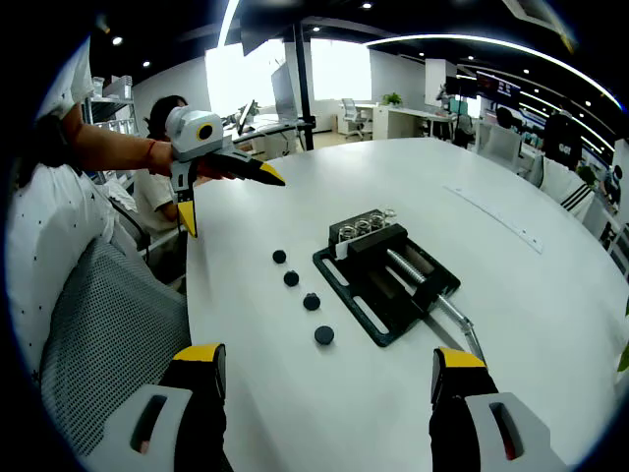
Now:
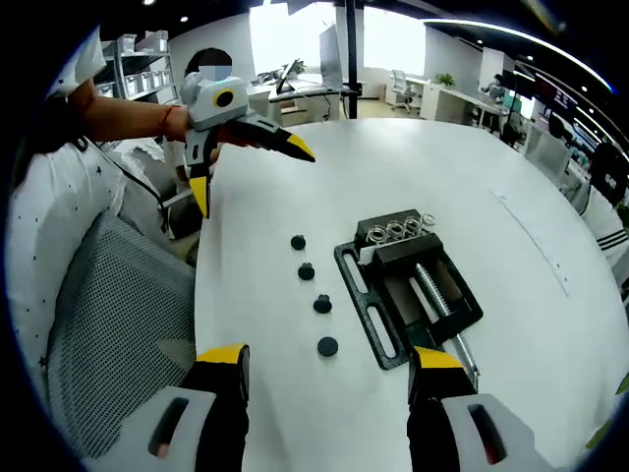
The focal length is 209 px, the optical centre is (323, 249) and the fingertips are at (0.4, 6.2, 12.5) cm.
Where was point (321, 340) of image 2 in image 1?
[317, 330]
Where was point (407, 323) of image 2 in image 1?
[390, 297]
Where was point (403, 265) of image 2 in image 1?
[376, 253]
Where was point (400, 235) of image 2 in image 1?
[367, 229]
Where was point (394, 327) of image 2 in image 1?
[381, 307]
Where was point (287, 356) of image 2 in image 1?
[287, 352]
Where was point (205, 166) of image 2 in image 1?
[190, 193]
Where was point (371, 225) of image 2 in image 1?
[342, 225]
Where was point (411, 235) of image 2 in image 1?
[377, 228]
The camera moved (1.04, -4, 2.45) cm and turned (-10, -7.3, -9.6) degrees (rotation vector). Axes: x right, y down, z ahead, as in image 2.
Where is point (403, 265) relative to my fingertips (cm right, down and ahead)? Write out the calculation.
Same point in image 1: (376, 253)
Lens distortion: small
Without the rotation = (376, 253) rotated by (10, 7.3, 9.6) degrees = (408, 227)
Disparity in y = 227 − 265 = -38 px
Pixels from centre = 227 − 249 = -22 px
Depth = (focal length × move down − pixels from centre × move ahead) / disparity = (209 × (-4) − (-22) × 2.45) / (-38) = (-836 − (-53.9)) / (-38) = -782.1 / (-38) = 20.6 cm
Right of the camera ≈ 8.3 cm
Down from the camera ≈ 1.6 cm
From the fingertips = (right, down, depth) − fingertips = (8.3, 1.6, 20.6) − (0.4, 6.2, 12.5) = (7.9, -4.6, 8.1) cm
Between the fingers? no
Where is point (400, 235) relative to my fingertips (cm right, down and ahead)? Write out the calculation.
Same point in image 1: (367, 229)
Lens distortion: small
Without the rotation = (367, 229) rotated by (10, 7.3, 9.6) degrees = (404, 200)
Disparity in y = 200 − 235 = -35 px
Pixels from centre = 200 − 249 = -49 px
Depth = (focal length × move down − pixels from centre × move ahead) / disparity = (209 × (-4) − (-49) × 2.45) / (-35) = (-836 − (-120.05)) / (-35) = -715.95 / (-35) = 20.5 cm
Right of the camera ≈ 7.9 cm
Down from the camera ≈ -1.4 cm
From the fingertips = (right, down, depth) − fingertips = (7.9, -1.4, 20.5) − (0.4, 6.2, 12.5) = (7.5, -7.6, 8.0) cm
Between the fingers? no
